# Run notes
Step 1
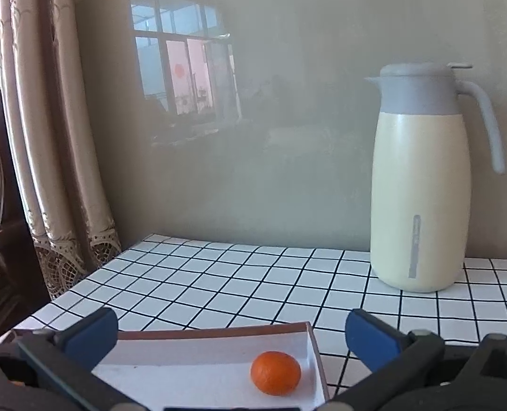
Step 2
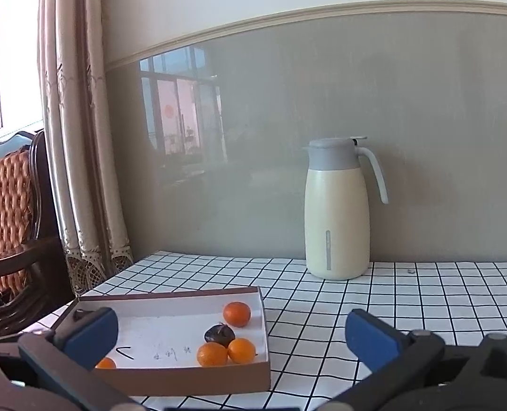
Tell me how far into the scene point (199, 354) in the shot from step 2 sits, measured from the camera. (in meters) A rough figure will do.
0.42 metres
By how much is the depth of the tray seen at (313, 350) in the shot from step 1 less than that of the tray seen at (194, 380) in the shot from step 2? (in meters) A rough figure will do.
0.09 metres
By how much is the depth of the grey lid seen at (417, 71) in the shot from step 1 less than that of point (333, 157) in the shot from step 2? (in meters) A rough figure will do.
0.30 metres
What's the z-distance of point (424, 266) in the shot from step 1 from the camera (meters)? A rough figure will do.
0.38 metres
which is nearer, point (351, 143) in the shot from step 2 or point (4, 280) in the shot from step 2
Point (351, 143) in the shot from step 2
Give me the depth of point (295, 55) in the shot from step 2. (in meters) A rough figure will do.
0.73 metres
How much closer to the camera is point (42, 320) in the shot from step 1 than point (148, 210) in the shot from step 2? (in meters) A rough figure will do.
0.54 metres
